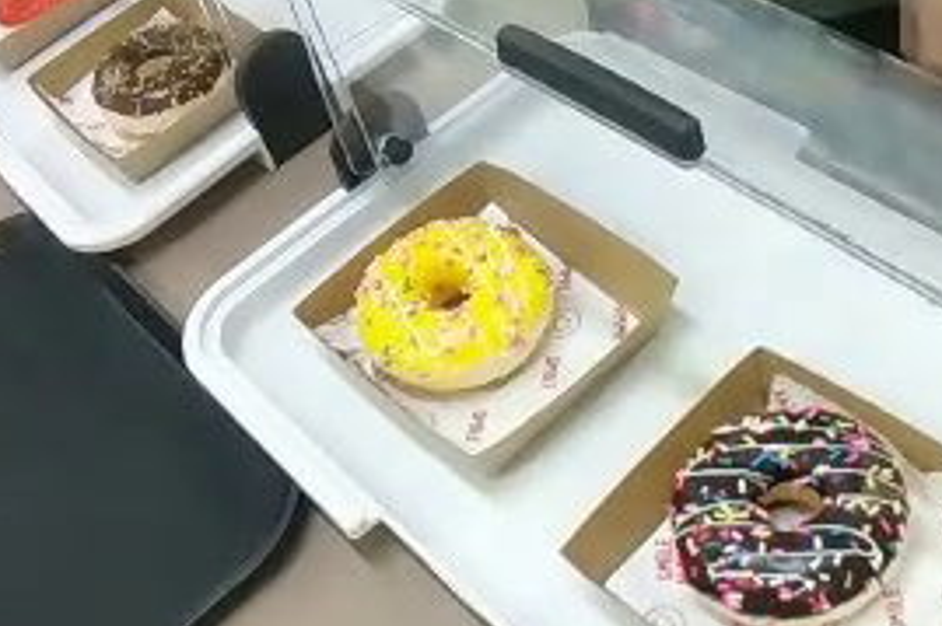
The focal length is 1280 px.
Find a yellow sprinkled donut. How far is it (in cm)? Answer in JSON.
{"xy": [453, 309], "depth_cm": 56.4}
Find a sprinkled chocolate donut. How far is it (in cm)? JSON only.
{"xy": [803, 564], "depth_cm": 44.3}
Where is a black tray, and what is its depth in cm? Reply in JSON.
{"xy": [1, 494], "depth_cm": 63.1}
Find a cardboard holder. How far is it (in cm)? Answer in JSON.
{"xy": [562, 229], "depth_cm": 59.0}
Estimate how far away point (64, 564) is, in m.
0.587
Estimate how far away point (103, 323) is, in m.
0.686
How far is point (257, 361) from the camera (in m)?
0.605
